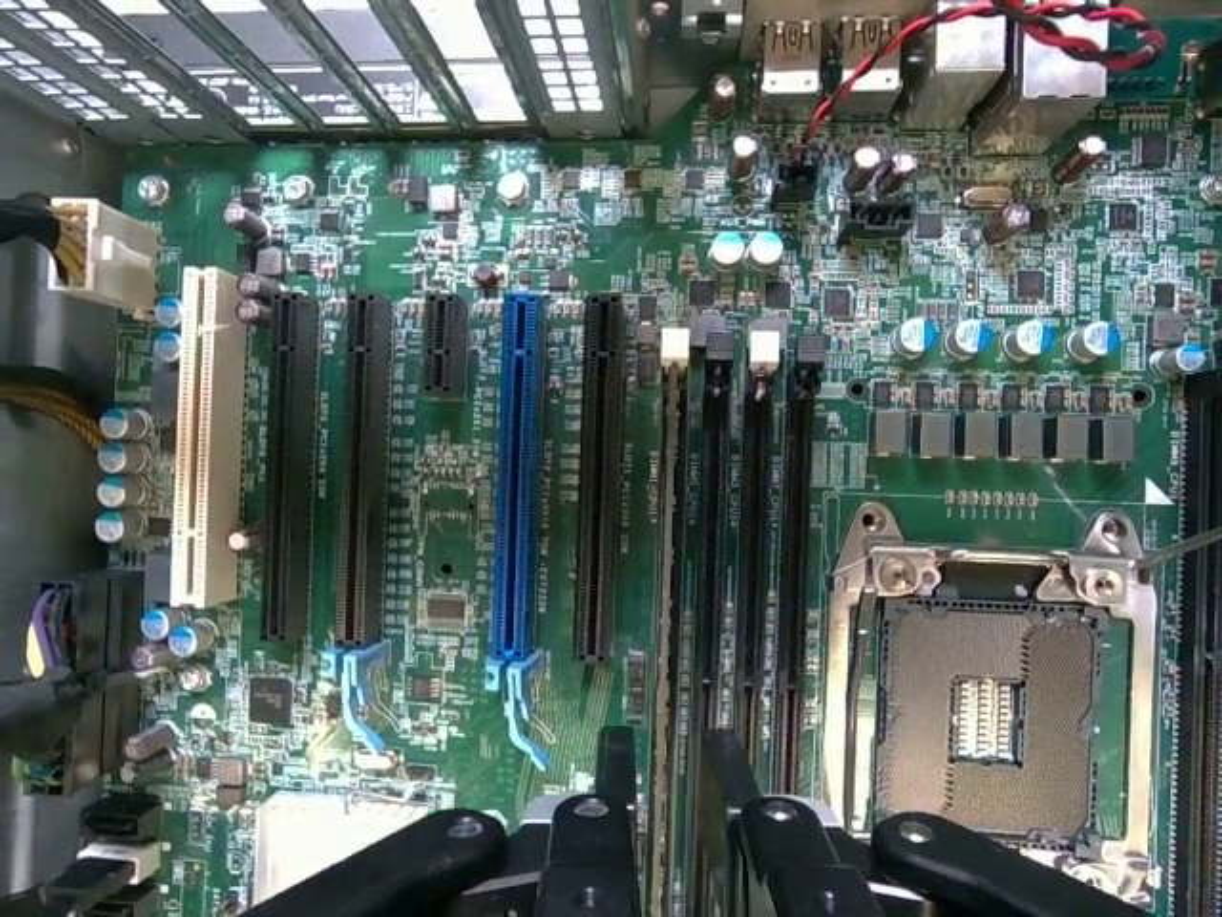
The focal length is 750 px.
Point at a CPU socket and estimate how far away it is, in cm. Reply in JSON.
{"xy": [993, 707], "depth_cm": 18.2}
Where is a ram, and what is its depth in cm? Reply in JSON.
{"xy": [671, 554], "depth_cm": 18.7}
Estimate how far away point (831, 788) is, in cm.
18.4
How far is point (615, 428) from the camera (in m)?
0.187
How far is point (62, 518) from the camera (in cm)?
19.5
